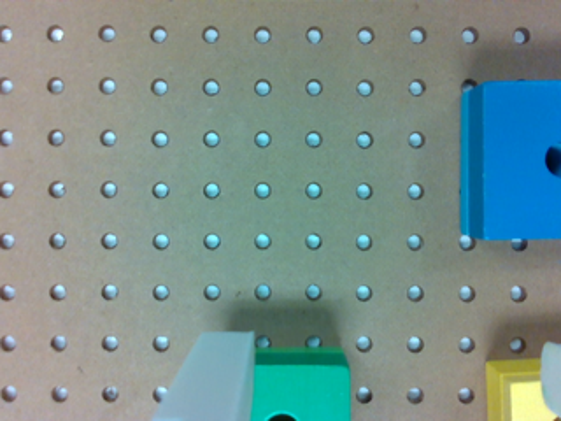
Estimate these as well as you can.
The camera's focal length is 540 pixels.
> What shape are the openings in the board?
Small and round
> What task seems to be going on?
The gripper seems to be moving in to pick up or place a block on the board.
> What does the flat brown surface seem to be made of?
It looks like pegboard made of pressed wood fibre.
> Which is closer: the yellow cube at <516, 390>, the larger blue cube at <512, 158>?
The yellow cube
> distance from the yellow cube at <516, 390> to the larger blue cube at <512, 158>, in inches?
Approximately 8.8 in
